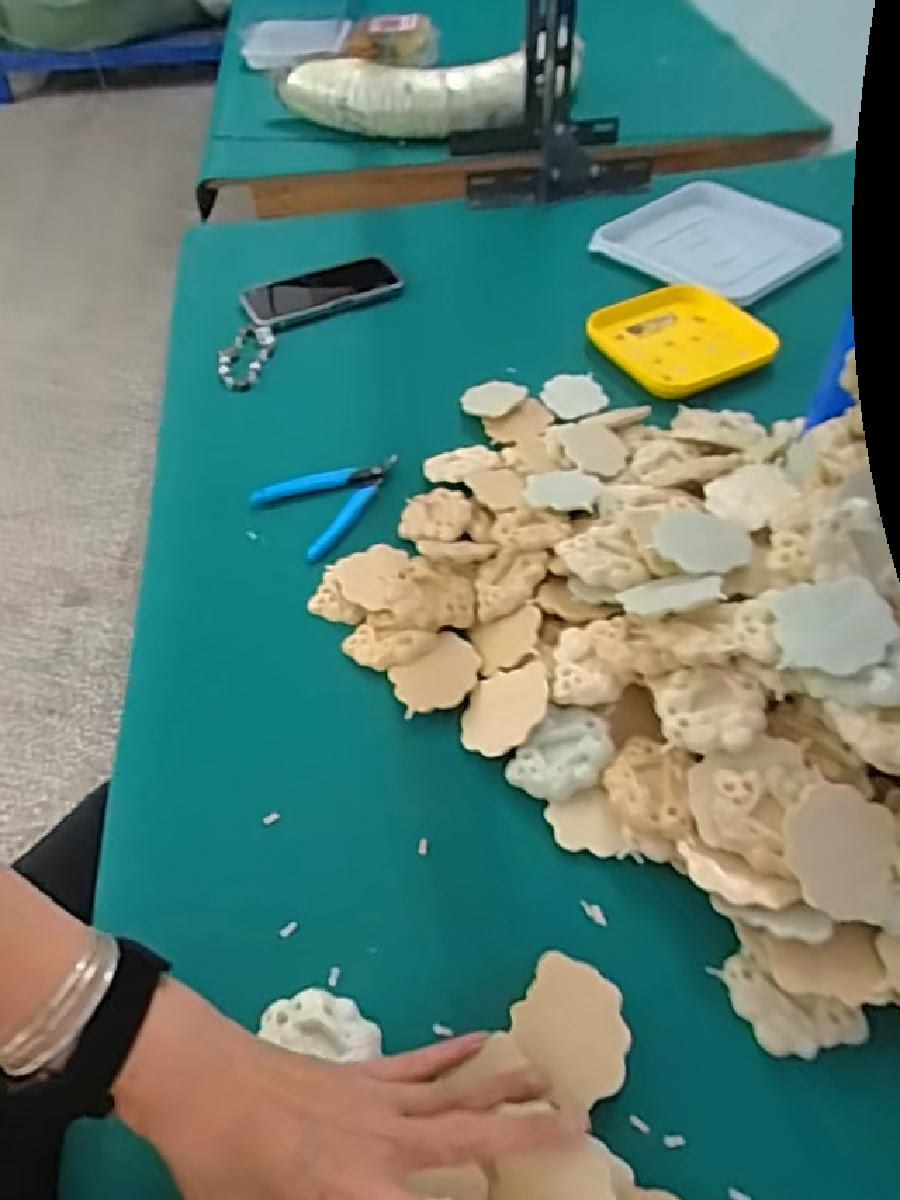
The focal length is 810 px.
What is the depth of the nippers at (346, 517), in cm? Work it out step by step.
Edge pixels: (395, 459), (306, 552)
True span across the line of sight ≈ 10.7 cm
Span in pixels = √((395 - 306)² + (552 - 459)²) = 129 px
Depth = focal length · true span / span in pixels = 810 · 10.7 / 129 = 67.2 cm
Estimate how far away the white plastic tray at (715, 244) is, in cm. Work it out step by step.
Edge pixels: (588, 250), (842, 237)
True span across the line of sight ≈ 29.2 cm
Span in pixels = √((842 - 588)² + (250 - 237)²) = 254 px
Depth = focal length · true span / span in pixels = 810 · 29.2 / 254 = 93.1 cm
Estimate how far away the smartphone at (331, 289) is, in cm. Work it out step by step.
Edge pixels: (245, 314), (395, 272)
True span across the line of sight ≈ 17.4 cm
Span in pixels = √((395 - 245)² + (314 - 272)²) = 156 px
Depth = focal length · true span / span in pixels = 810 · 17.4 / 156 = 90.3 cm
